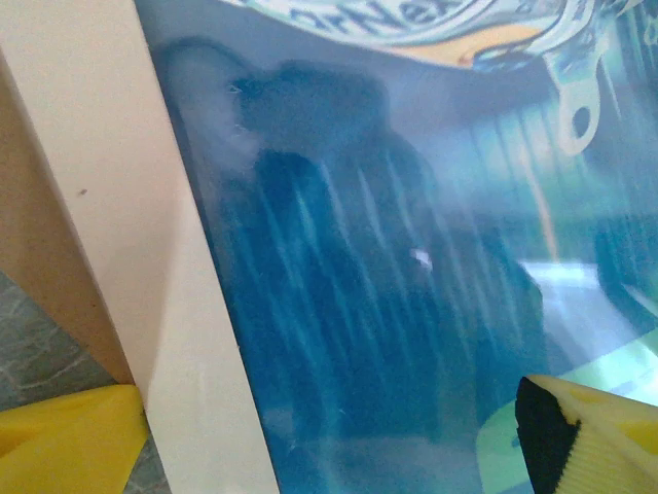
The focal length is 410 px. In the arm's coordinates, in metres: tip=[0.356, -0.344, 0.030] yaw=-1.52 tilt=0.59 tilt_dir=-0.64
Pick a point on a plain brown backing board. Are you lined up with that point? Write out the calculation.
Plain brown backing board: at (42, 257)
Spot straight below the gripper: (300, 372)
Offset right in the picture: about -0.059 m
Offset up in the picture: about 0.034 m
Picture right, in the arm's axes = (cos(yaw), sin(yaw)) = (cos(-1.52), sin(-1.52)) = (0.051, -0.999)
Picture up, in the arm's axes = (-sin(yaw), cos(yaw)) = (0.999, 0.051)
Move = offset right * picture right + offset up * picture up = -0.059 * (0.051, -0.999) + 0.034 * (0.999, 0.051) = (0.031, 0.061) m
Target = tip + move = (0.356, -0.344) + (0.031, 0.061) = (0.387, -0.283) m
Distance to move = sqrt(0.031^2 + 0.061^2) = 0.068 m
Lined up (within 0.02 m)? 0.068 >= 0.02, so no
